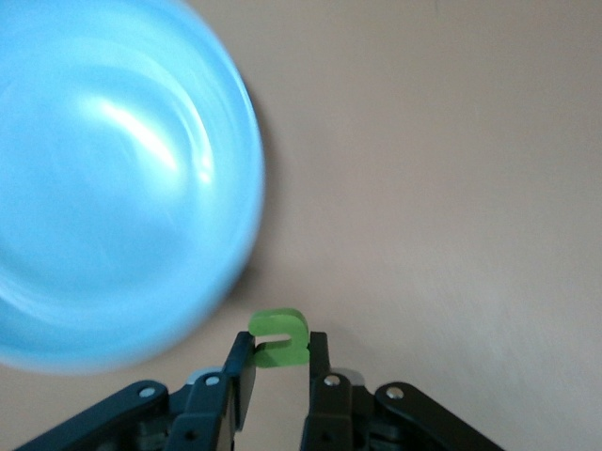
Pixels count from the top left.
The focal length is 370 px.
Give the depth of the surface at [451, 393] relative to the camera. ~20.8 centimetres
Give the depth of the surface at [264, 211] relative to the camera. ~20.4 centimetres
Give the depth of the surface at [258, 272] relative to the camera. ~20.5 centimetres
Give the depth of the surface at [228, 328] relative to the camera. ~20.5 centimetres
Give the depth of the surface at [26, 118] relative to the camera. ~19.7 centimetres
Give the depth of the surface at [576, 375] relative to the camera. ~20.9 centimetres
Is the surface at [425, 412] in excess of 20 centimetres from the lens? No
